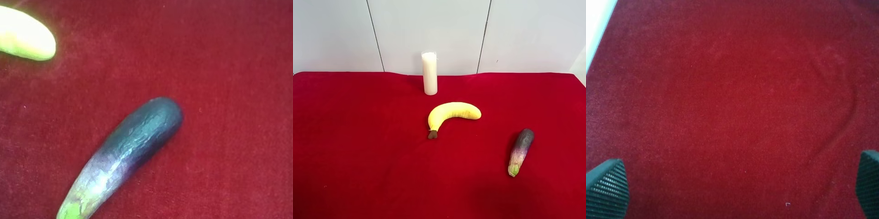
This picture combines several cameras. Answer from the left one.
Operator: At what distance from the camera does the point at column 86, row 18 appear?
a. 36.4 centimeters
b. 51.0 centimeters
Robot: b
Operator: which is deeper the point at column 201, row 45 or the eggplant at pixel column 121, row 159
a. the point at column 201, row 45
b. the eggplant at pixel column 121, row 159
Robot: a
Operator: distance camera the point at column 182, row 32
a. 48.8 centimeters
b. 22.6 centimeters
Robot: a
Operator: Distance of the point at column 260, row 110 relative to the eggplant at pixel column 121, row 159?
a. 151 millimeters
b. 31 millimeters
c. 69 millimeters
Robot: a
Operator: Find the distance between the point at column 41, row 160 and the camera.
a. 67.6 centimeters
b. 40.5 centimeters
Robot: b
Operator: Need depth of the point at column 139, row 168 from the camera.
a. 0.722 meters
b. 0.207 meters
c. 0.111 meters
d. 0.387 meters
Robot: d
